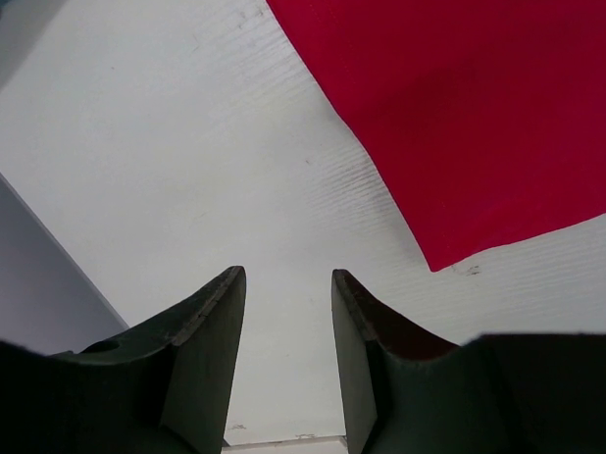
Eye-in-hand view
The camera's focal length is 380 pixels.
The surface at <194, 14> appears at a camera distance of 20.1 cm.
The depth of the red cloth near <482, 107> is 18.8 cm.
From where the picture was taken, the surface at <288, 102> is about 21.1 cm away.
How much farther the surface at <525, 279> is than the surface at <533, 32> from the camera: 5.9 cm.
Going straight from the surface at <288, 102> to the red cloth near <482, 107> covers 10.0 cm.
